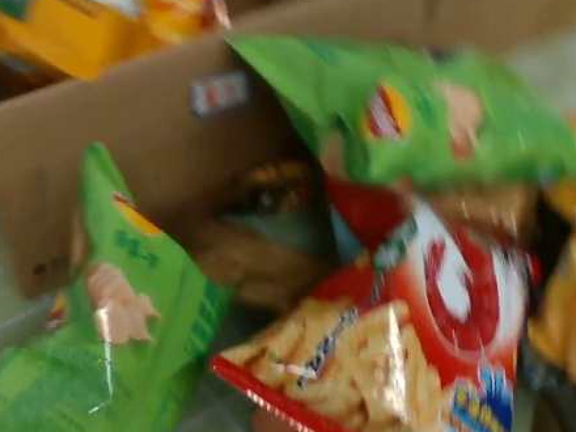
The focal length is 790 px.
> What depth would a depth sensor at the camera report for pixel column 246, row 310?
46.6 cm.
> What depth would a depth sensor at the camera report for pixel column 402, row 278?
37.3 cm.
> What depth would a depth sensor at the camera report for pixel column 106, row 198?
36.7 cm.
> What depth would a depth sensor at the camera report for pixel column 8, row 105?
37.5 cm.
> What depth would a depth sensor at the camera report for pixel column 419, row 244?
38.6 cm.
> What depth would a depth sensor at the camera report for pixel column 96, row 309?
33.3 cm.
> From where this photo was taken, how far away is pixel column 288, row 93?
40.6 cm.
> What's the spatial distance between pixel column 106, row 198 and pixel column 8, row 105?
6.5 cm.
